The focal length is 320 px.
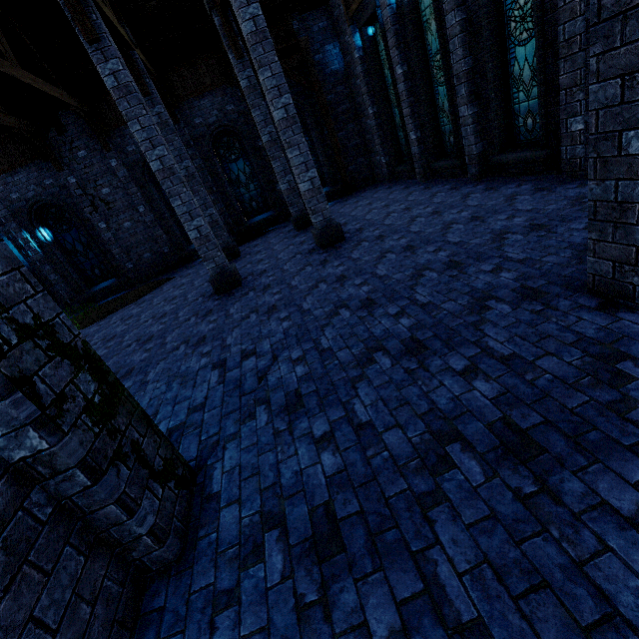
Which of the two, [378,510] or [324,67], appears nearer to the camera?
[378,510]

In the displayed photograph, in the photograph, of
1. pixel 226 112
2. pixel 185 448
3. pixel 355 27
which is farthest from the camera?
pixel 226 112

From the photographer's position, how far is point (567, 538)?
1735 millimetres

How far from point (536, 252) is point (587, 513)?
368 cm

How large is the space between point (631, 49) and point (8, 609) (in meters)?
4.96

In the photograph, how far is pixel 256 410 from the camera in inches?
145

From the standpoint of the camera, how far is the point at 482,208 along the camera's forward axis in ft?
22.5

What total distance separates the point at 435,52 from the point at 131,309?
40.8 feet

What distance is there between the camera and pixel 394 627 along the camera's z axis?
1682mm

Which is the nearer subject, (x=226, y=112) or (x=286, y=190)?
(x=286, y=190)

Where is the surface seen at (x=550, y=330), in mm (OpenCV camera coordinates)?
(2234, 111, 3088)

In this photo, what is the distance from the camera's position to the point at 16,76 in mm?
8367

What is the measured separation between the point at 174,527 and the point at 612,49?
191 inches

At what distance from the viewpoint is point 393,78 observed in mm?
11047

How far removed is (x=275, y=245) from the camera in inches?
458

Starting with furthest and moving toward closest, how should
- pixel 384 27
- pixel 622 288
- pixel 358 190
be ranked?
pixel 358 190 > pixel 384 27 > pixel 622 288

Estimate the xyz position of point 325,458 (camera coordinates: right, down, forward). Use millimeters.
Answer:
(56, 1203, 2760)

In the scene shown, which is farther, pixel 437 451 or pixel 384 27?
pixel 384 27

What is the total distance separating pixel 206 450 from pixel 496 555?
2.77 metres

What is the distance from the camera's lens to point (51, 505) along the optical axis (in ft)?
6.40

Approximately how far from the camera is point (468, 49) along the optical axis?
7.65 meters

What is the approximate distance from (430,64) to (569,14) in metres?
5.01

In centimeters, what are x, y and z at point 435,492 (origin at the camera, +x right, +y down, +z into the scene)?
(80, 119, 219)
